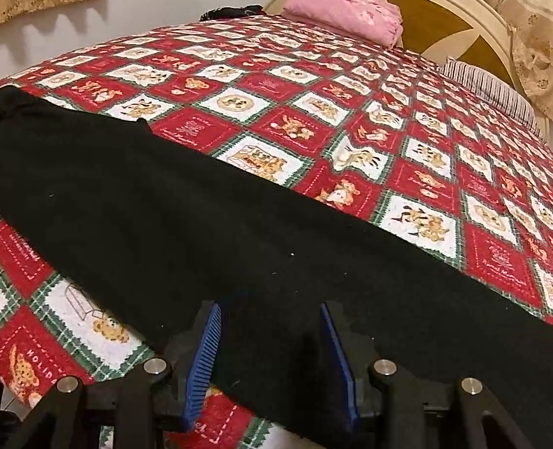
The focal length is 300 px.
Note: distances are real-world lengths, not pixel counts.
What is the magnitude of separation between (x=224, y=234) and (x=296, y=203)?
2.44 inches

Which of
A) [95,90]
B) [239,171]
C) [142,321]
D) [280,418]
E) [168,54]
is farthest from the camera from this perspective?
[168,54]

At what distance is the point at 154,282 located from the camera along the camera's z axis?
0.173 metres

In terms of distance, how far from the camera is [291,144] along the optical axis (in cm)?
34.7

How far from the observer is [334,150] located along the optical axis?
0.350 m

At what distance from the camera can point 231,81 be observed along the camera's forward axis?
448mm

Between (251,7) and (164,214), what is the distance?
2006mm

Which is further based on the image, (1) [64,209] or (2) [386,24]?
(2) [386,24]

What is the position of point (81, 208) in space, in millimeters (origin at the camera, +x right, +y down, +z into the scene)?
(-150, -13, 199)

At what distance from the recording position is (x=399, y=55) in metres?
1.111

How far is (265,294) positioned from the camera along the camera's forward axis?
6.67 inches

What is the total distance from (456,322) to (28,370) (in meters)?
0.272

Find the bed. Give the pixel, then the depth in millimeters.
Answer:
(436, 147), 425 millimeters

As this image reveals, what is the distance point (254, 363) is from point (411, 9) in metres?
1.850

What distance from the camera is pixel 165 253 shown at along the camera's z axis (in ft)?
0.606

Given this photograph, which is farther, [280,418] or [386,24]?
[386,24]

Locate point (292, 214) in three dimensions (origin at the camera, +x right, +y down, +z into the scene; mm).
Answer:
(12, -7, 218)

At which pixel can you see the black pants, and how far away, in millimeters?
(215,225), 198 millimeters

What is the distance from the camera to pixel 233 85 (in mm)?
440
